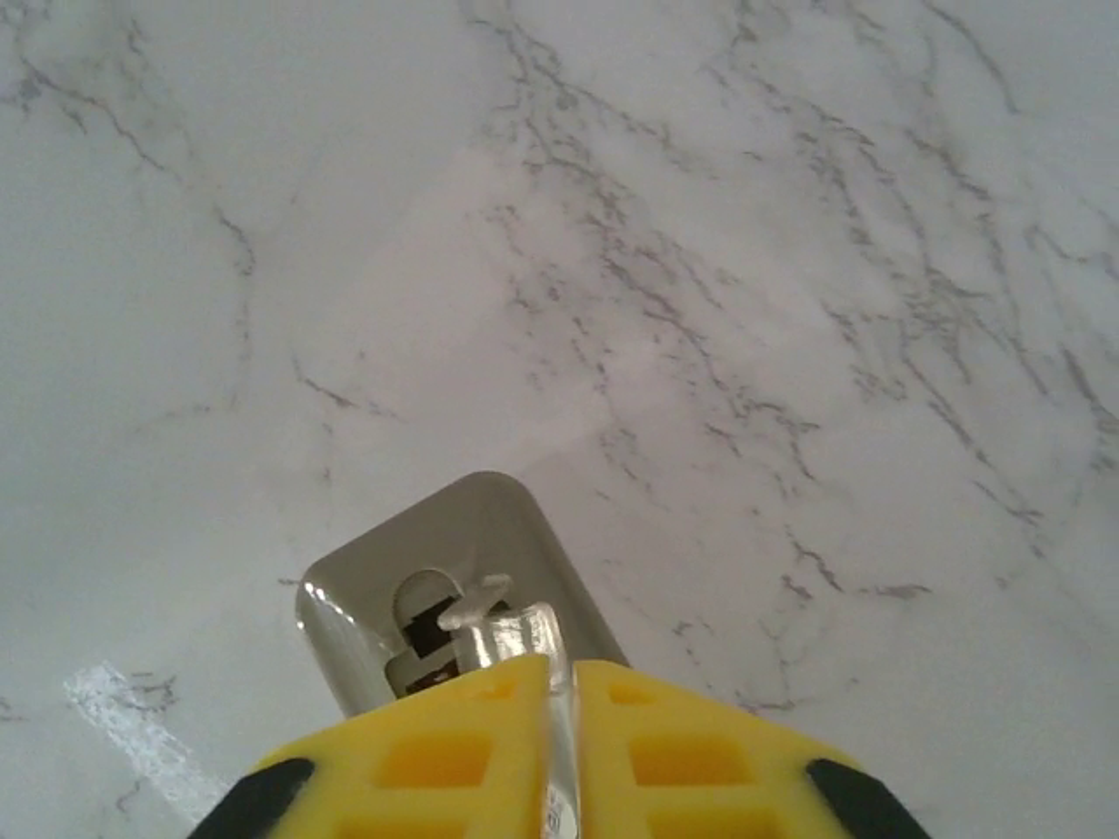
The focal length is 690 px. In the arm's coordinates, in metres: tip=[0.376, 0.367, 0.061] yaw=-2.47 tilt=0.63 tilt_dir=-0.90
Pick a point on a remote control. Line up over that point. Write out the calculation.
Remote control: at (437, 568)
Spot straight below the gripper: (564, 649)
Error right in the image: about -0.023 m
Error up in the image: about 0.017 m
Image right, in the arm's axes = (cos(yaw), sin(yaw)) = (cos(-2.47), sin(-2.47)) = (-0.783, -0.622)
Image up, in the arm's axes = (-sin(yaw), cos(yaw)) = (0.622, -0.783)
Move = error right * image right + error up * image up = -0.023 * (-0.783, -0.622) + 0.017 * (0.622, -0.783) = (0.029, 0.001) m
New position = tip + move = (0.376, 0.367) + (0.029, 0.001) = (0.405, 0.368) m
Length of the move = sqrt(0.029^2 + 0.001^2) = 0.029 m
Lined up before moving (within 0.02 m)? 0.029 >= 0.02, so no
